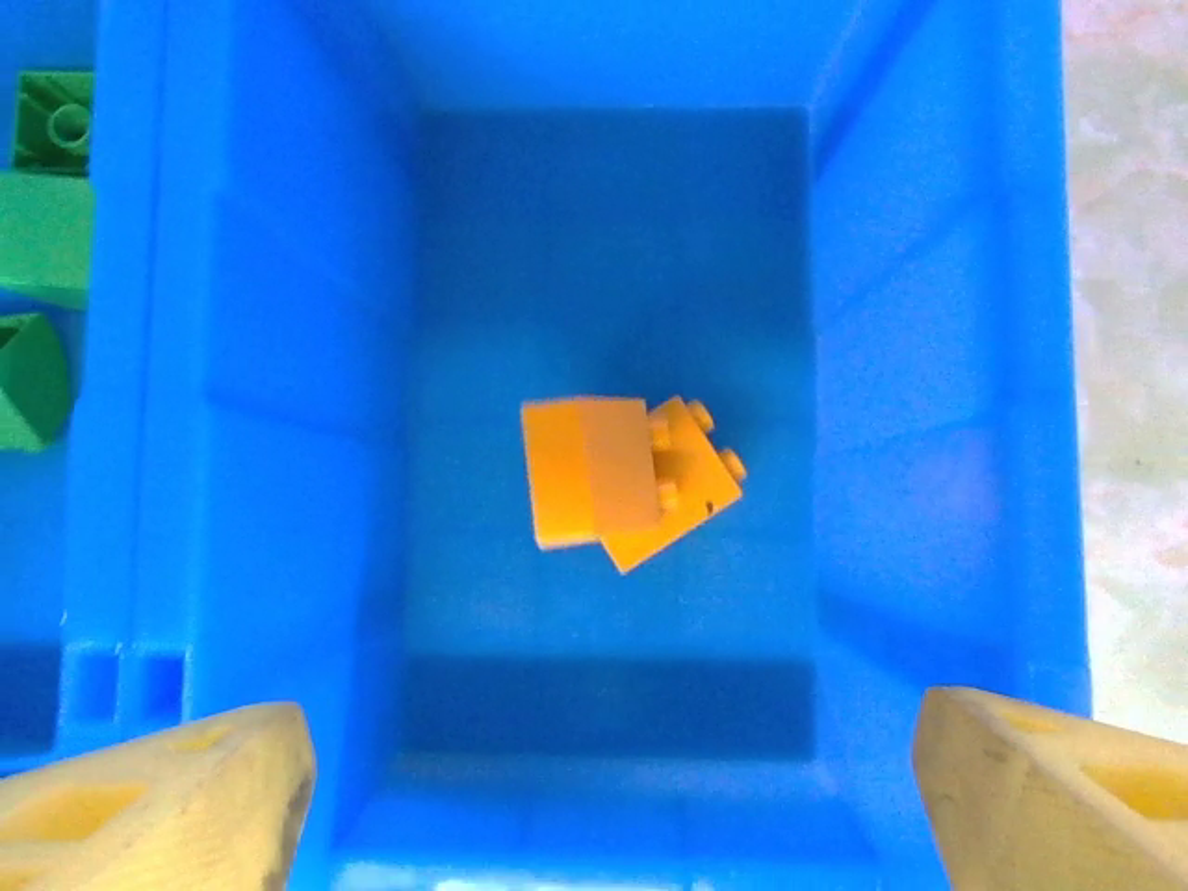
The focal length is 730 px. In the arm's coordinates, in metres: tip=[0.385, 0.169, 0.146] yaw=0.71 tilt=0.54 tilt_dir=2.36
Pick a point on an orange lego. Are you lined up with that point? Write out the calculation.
Orange lego: at (587, 444)
Going straight down, the gripper lands at: (631, 612)
Gap right in the image ≈ -0.008 m
Gap up in the image ≈ 0.045 m
Image right, in the arm's axes = (cos(yaw), sin(yaw)) = (cos(0.71), sin(0.71)) = (0.758, 0.652)
Image up, in the arm's axes = (-sin(yaw), cos(yaw)) = (-0.652, 0.758)
Move = gap right × image right + gap up × image up = -0.008 × (0.758, 0.652) + 0.045 × (-0.652, 0.758) = (-0.035, 0.029) m
New position = tip + move = (0.385, 0.169) + (-0.035, 0.029) = (0.350, 0.198) m
Length of the move = √((-0.035)² + 0.029²) = 0.045 m
Lined up (within 0.02 m)? 0.045 ≥ 0.02, so no
